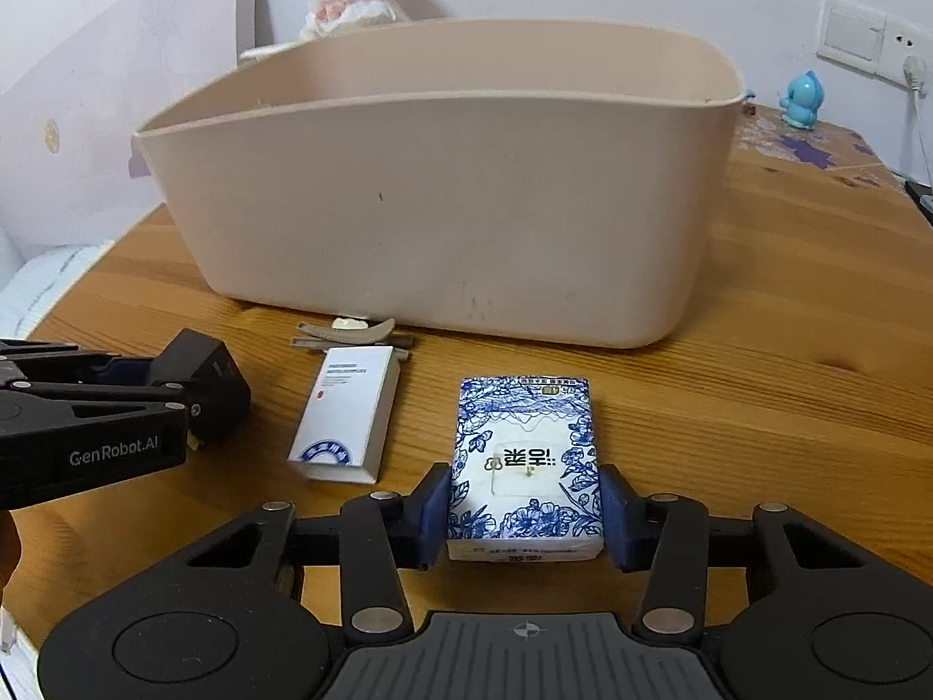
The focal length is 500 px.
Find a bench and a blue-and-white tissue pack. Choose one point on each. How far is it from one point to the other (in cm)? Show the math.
Bench: pixel (793, 329), depth ≈ 23.4 cm
Blue-and-white tissue pack: pixel (525, 461), depth ≈ 13.7 cm
Gap in the image plane ≈ 14.7 cm
Depth gap = 23.4 − 13.7 = 9.7 cm
Distance = √(gap in the image plane² + depth gap²) = √(14.7² + 9.7²) = 17.6 cm
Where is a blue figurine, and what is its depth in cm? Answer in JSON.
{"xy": [801, 99], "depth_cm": 44.3}
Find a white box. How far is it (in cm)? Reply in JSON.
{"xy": [350, 415], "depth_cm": 18.2}
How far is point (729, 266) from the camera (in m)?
0.271
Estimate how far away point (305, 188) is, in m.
0.168
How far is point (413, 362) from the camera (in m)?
0.221
